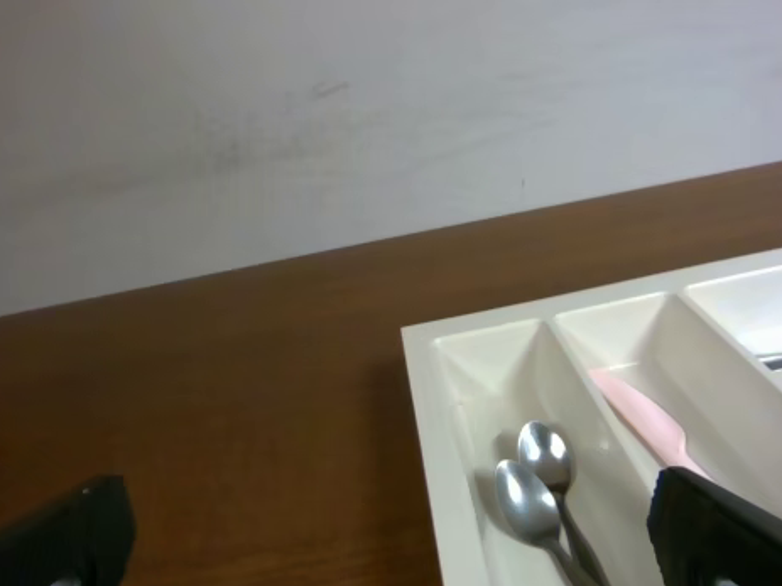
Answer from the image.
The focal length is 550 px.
Operator: sideways and vertical correction to aim the gripper at the spoon at (x=526, y=500)? Measure in cm. Reply in plain English.
Robot: The end effector points straight at the spoon at (x=526, y=500) after shifting 6.4 cm right and 13.1 cm down.
Operator: Estimate how much forward motion is left before the fingertips draw even with the spoon at (x=526, y=500). Measure in cm. Reply in plain English.
Robot: The approach depth from the fingertips to the spoon at (x=526, y=500) is about 12.7 cm.
